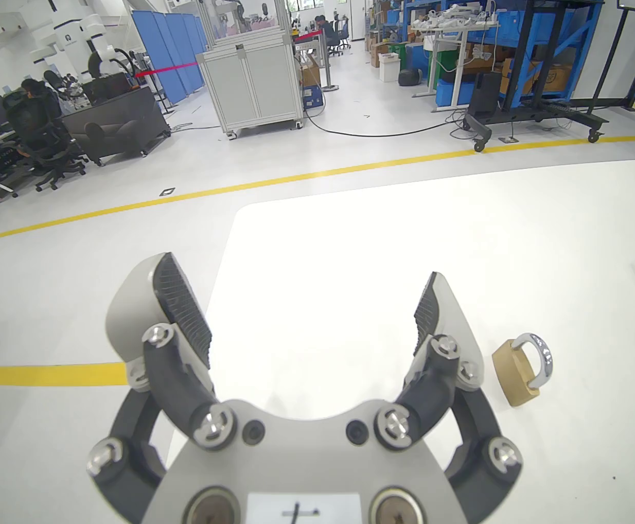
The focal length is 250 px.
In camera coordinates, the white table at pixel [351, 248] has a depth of 0.36m.
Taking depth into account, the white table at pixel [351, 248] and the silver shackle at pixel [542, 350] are 0.23m apart.
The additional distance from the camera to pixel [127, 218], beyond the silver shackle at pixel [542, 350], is 1.78m.
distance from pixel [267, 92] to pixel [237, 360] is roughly 2.97m
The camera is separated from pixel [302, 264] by 0.35m.
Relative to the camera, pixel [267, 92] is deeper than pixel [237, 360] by 2.25m.
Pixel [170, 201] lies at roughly 2.04m from the camera.
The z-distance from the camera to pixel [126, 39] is 3.88m.
